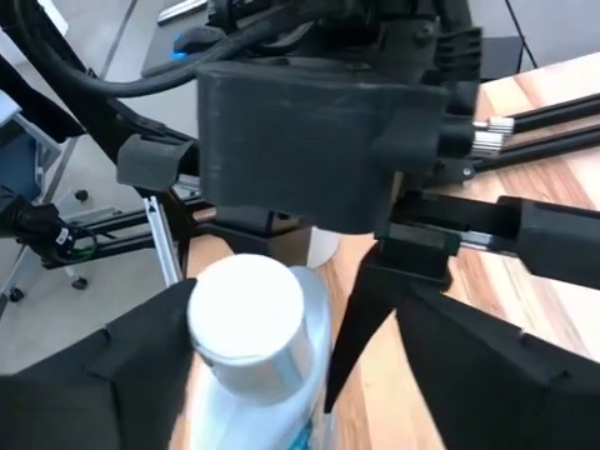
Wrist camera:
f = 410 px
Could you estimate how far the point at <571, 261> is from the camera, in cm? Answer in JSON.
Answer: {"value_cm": 12.0}
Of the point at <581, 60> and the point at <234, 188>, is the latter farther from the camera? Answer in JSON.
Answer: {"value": false}
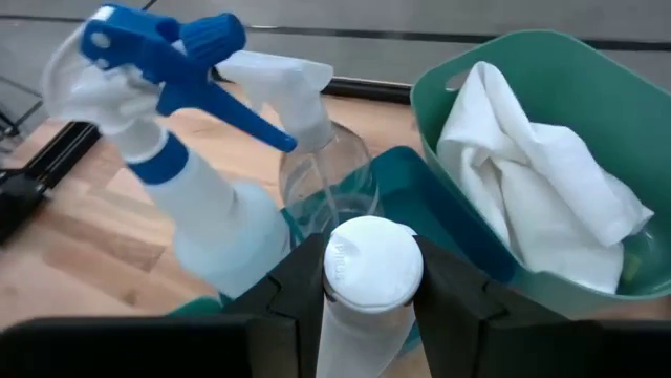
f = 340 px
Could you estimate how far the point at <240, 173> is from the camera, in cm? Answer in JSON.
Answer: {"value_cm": 51.0}
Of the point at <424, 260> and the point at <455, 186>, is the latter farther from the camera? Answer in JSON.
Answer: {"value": true}
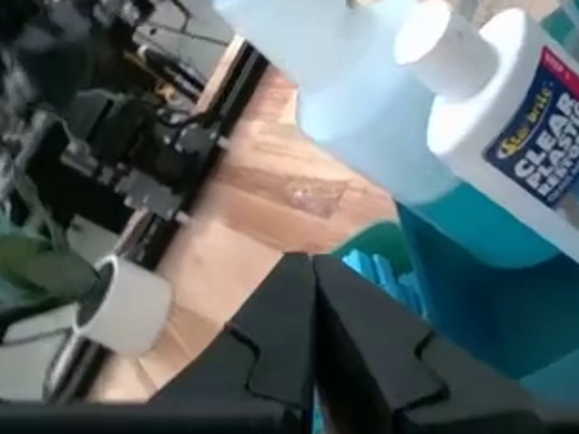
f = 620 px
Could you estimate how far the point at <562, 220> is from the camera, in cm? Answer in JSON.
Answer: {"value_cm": 25.9}
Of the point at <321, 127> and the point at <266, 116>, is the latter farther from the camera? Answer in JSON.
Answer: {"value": true}
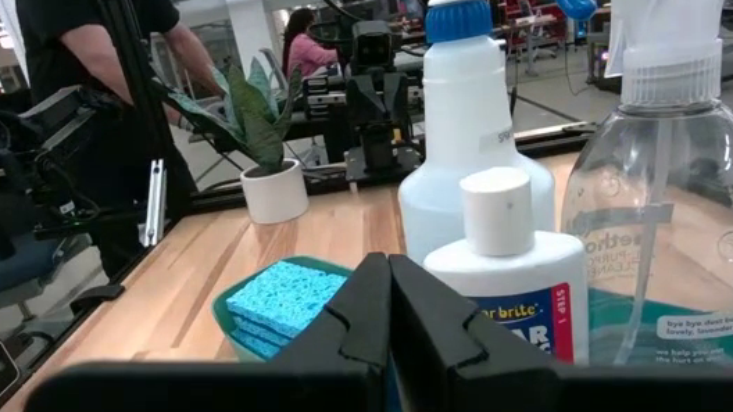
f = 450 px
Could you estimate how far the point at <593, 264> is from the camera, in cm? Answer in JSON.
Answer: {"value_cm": 20.4}
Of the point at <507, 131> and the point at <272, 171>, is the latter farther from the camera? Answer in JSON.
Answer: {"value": true}
